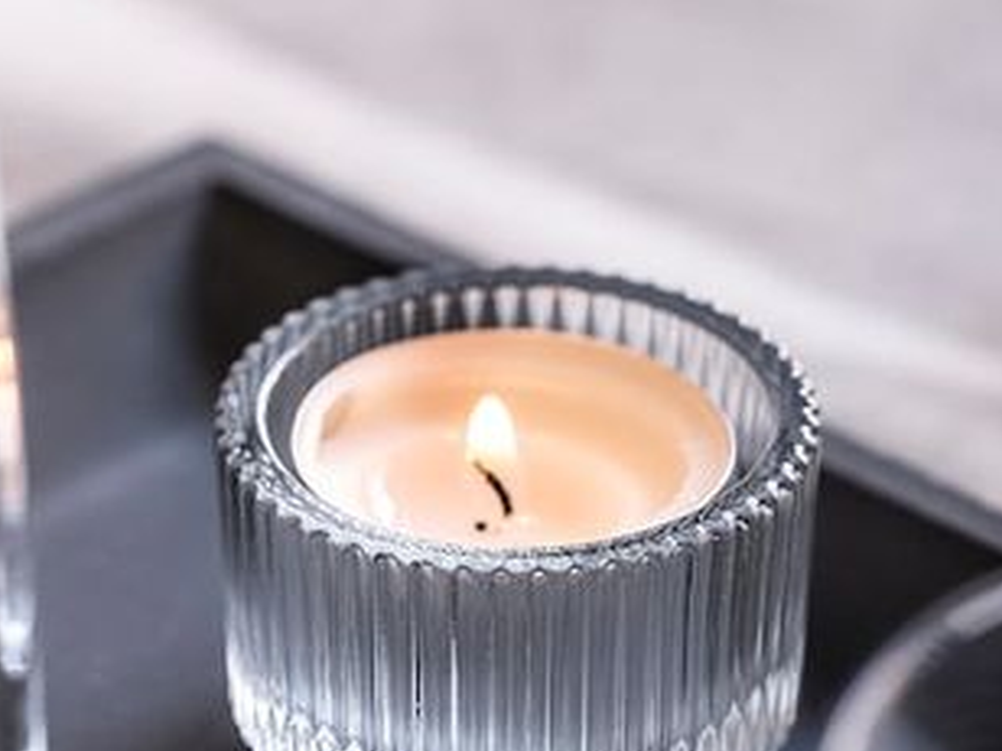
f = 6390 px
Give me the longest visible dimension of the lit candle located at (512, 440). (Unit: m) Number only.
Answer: 0.040
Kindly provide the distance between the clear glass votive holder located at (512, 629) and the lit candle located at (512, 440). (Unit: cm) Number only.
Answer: 3.0
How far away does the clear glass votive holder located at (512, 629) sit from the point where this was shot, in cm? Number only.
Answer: 55.6
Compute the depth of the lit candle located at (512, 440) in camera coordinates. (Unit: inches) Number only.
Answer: 22.9
